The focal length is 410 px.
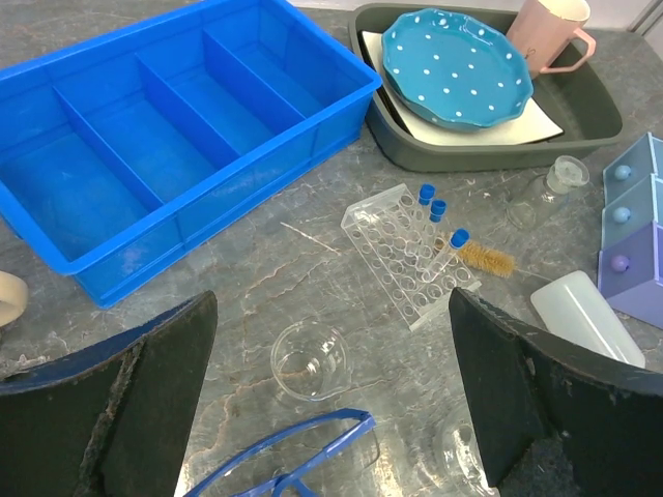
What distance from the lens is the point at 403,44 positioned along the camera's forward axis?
513mm

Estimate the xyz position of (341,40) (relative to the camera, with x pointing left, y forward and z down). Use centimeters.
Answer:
(-0.6, 57.7, -29.9)

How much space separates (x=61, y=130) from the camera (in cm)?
40.0

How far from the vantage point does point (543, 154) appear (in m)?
0.486

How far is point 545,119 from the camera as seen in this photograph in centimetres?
52.5

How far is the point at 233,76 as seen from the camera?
1.477 feet

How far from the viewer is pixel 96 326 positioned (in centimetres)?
33.6

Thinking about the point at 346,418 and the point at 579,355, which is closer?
the point at 579,355

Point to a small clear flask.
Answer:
[461,450]

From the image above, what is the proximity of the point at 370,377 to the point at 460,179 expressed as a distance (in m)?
0.270

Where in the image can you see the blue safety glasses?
(285, 460)

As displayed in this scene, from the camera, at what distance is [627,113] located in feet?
2.104

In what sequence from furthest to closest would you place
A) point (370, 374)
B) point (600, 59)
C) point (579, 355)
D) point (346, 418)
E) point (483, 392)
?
point (600, 59)
point (370, 374)
point (346, 418)
point (483, 392)
point (579, 355)

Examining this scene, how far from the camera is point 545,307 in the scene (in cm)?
40.1

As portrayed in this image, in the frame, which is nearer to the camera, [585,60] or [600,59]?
[585,60]

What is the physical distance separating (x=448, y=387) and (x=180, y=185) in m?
0.325

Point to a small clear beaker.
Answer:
(308, 360)

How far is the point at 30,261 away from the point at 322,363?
0.885 feet

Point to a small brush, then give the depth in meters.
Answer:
(486, 258), 0.428 meters

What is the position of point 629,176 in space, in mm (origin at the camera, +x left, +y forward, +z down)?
(-366, 503, -92)

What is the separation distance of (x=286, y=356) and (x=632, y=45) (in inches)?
33.79
